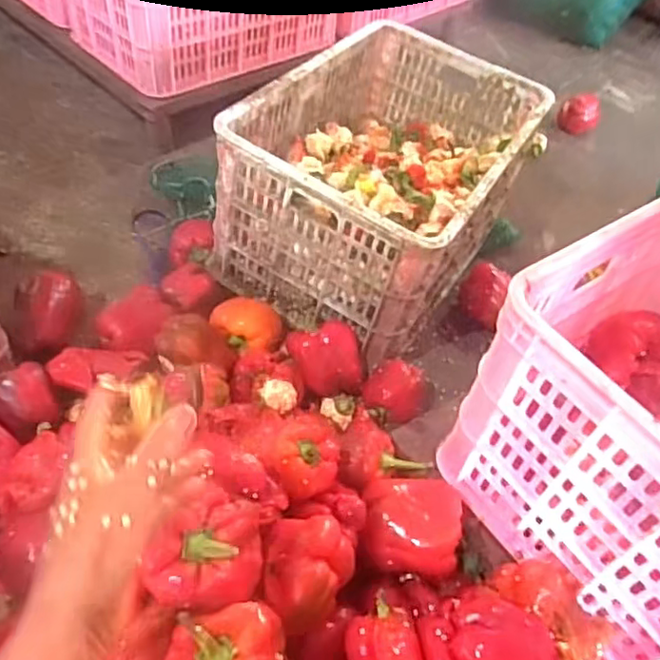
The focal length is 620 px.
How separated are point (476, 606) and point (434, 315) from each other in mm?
548

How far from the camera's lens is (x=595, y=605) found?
2.015 ft

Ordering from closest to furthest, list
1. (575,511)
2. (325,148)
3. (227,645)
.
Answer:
(227,645)
(575,511)
(325,148)

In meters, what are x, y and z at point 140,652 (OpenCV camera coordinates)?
(-0.153, 0.260, 0.499)

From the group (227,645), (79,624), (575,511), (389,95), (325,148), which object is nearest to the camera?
(79,624)

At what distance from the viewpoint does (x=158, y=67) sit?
116.1 centimetres

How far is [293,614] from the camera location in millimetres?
536

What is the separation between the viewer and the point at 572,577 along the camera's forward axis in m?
0.629

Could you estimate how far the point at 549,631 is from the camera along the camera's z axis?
0.573 m

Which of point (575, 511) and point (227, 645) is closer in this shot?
point (227, 645)

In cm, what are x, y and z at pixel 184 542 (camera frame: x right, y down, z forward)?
(-12.3, 18.0, 52.4)

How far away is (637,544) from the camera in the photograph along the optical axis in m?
0.524

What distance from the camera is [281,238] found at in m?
0.879

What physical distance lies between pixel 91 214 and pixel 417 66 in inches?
25.94

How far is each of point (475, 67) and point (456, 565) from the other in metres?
0.833

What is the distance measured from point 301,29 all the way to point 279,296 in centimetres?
70.5

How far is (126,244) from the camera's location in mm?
1101

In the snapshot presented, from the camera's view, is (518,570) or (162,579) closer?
(162,579)

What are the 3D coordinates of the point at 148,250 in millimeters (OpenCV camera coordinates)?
(-318, -139, 1088)

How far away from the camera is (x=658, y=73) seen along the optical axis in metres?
1.694

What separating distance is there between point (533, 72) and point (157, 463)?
173.8 centimetres

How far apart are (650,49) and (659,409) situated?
1529mm
